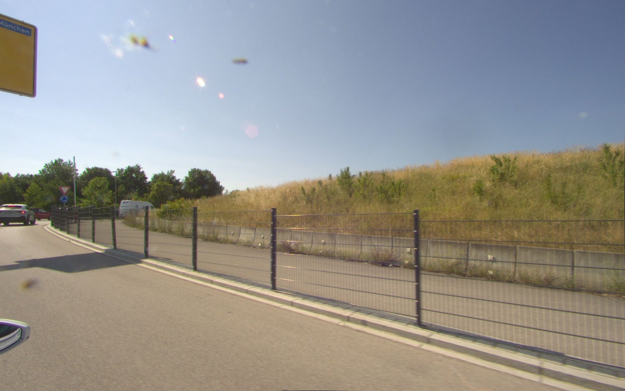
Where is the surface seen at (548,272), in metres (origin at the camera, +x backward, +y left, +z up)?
(-6.78, -5.00, -1.44)

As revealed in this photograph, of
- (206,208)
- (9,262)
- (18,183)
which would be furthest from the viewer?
(18,183)

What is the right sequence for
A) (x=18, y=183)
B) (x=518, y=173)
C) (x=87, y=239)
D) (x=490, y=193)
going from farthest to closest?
(x=18, y=183) > (x=518, y=173) > (x=490, y=193) > (x=87, y=239)

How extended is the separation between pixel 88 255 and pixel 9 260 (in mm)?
1725

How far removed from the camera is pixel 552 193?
11747 millimetres

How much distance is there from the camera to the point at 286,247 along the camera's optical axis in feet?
36.7

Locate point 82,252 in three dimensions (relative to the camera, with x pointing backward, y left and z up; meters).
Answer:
(-9.91, 7.14, -1.51)

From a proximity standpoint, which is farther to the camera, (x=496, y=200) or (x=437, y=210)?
(x=437, y=210)

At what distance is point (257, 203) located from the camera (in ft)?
68.0

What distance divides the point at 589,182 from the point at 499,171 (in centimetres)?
335

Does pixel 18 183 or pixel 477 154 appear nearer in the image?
pixel 477 154

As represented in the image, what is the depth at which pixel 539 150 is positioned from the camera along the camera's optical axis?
1886 centimetres

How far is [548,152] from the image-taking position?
1856 centimetres

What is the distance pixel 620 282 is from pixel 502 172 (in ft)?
33.0

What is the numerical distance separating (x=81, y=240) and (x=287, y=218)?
366 inches

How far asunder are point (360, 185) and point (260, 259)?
34.1ft

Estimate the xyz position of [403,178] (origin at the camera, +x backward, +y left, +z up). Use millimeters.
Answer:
(-19021, -5401, 1335)

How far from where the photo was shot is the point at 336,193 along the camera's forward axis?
19512 millimetres

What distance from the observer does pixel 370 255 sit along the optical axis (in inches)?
363

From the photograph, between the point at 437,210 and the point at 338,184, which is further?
the point at 338,184

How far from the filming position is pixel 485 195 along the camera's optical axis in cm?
1357

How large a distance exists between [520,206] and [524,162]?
6745mm

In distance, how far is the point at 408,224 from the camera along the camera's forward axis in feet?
44.6
